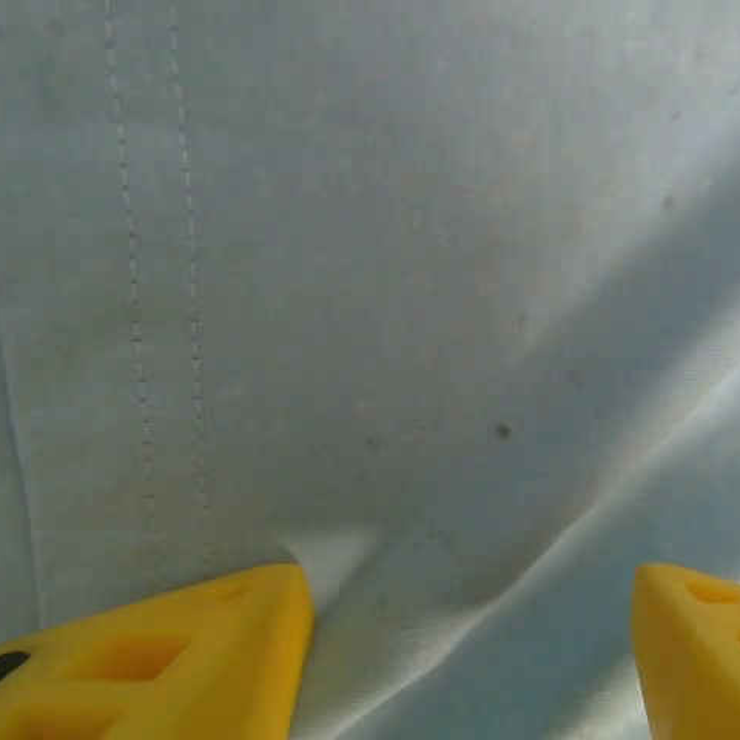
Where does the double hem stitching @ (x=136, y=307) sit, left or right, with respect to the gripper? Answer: left
